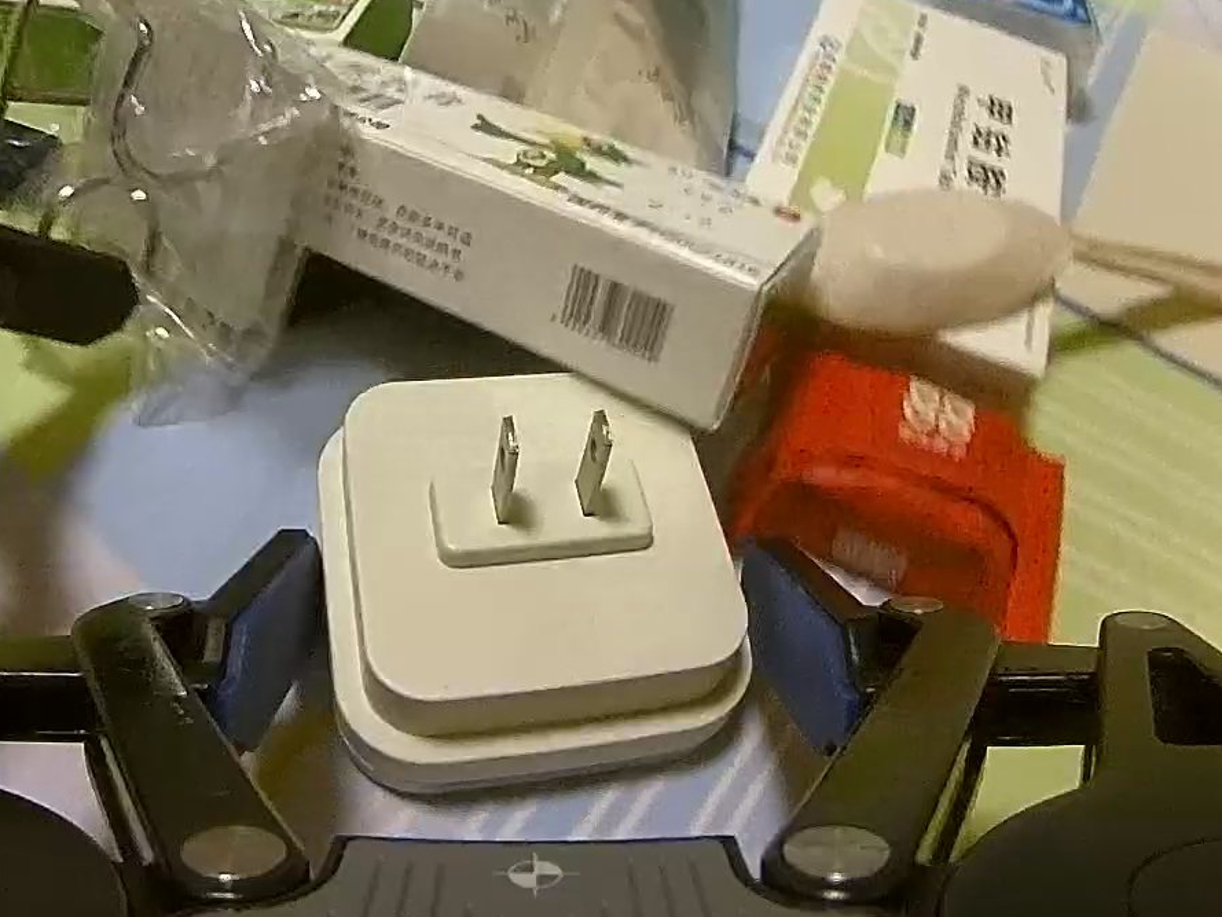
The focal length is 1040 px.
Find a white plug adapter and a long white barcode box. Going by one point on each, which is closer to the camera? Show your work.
White plug adapter: pixel (532, 584), depth ≈ 12.6 cm
Long white barcode box: pixel (616, 261), depth ≈ 15.6 cm
Compare the depths: 12.6 < 15.6
Closer to the camera: white plug adapter
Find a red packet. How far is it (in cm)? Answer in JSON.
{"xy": [921, 491], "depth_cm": 16.3}
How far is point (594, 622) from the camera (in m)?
0.123
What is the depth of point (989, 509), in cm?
16.2
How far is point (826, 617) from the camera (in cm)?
10.4
